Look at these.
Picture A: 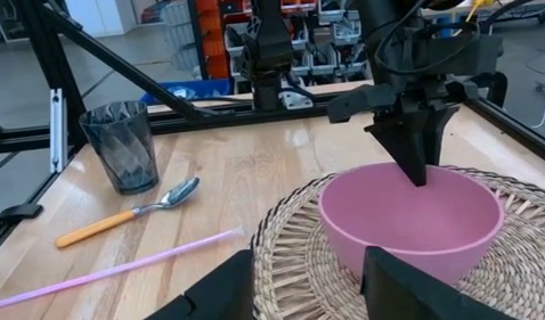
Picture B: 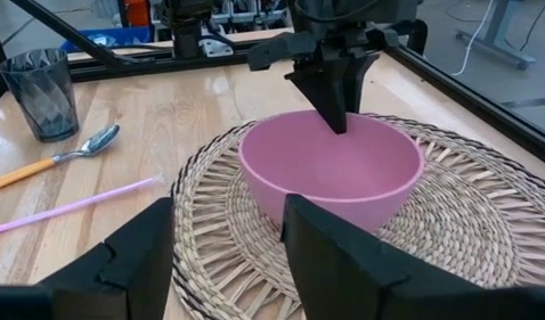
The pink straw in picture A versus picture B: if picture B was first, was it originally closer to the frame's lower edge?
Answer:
No.
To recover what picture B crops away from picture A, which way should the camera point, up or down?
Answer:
Up.
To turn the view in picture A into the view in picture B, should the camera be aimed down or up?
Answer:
Down.
